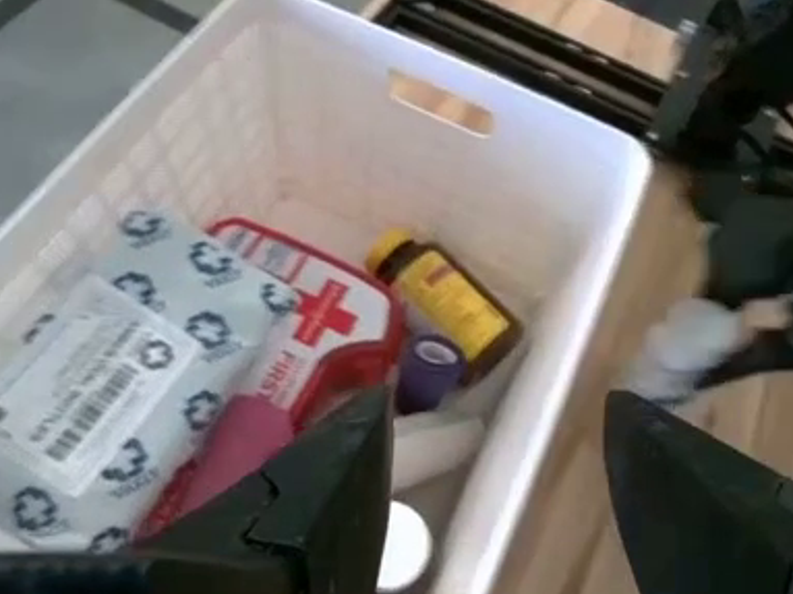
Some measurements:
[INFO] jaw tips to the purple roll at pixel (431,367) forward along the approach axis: 33 cm
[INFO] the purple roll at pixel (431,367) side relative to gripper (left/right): left
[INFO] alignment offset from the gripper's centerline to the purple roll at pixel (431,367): left 2 cm, down 15 cm
